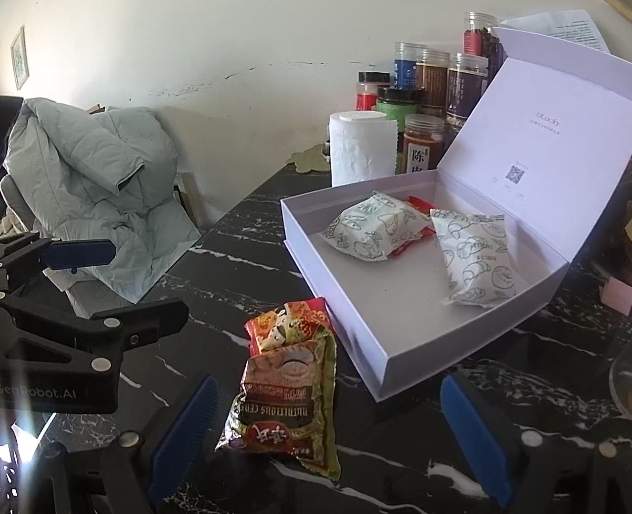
Point [340, 291] and the gold-brown cereal packet at [287, 403] sit about nine centimetres from each other.
In this photo, of the red cartoon snack packet at [282, 327] and the open white gift box at [423, 344], the one closer to the camera is the open white gift box.
distance from the toilet roll at [361, 149] to the grey jacket at [99, 196] is roughly sixty-seven centimetres
Comparing the grey jacket at [99, 196] and the black marble table at [430, 448], the more distant object is the grey jacket.
As the crow flies, the black marble table at [430, 448] to the red cartoon snack packet at [282, 327] is fifteen centimetres.
In this image, the toilet roll at [361, 149] is behind point [112, 362] by roughly twenty-eight centimetres.
The estimated distance from the open white gift box at [423, 344] to point [568, 344] is nineteen centimetres.
